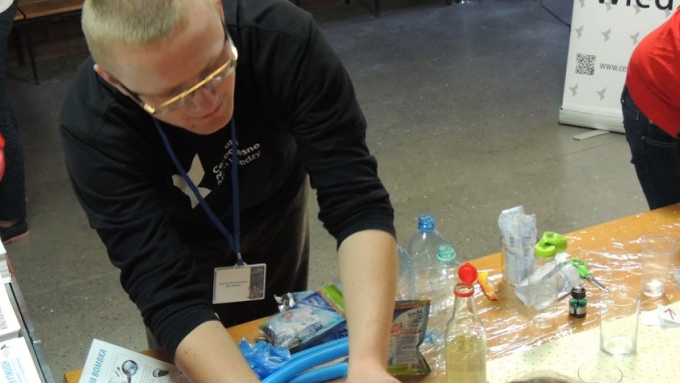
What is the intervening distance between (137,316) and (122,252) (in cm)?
176

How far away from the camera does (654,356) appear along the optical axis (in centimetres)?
162

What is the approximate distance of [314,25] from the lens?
169 centimetres

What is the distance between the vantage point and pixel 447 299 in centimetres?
181

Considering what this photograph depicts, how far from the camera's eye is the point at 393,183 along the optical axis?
402 centimetres

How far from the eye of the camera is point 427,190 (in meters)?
3.94

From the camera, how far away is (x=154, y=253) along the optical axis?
1.56m

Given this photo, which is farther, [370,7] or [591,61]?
[370,7]

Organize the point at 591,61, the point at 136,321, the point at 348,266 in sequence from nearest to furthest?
the point at 348,266, the point at 136,321, the point at 591,61

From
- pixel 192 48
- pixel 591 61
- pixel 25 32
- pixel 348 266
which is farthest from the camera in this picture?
pixel 25 32

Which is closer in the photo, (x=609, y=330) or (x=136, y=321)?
(x=609, y=330)

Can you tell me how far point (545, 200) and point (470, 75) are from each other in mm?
1578

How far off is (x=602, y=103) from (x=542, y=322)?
2842 mm

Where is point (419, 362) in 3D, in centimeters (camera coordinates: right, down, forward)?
(15, 32, 161)

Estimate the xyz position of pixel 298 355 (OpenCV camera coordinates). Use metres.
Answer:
(-0.08, 0.31, 1.61)

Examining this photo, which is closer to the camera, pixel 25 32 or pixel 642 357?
pixel 642 357

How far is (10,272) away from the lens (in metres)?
1.48

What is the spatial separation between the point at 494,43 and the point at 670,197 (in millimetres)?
3492

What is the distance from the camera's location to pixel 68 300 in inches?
135

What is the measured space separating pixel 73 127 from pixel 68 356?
1746 mm

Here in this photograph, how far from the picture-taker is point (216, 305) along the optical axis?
2.12m

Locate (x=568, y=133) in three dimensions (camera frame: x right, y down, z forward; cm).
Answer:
(115, -29, 436)

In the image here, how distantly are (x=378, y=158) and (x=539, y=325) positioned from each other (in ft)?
8.28
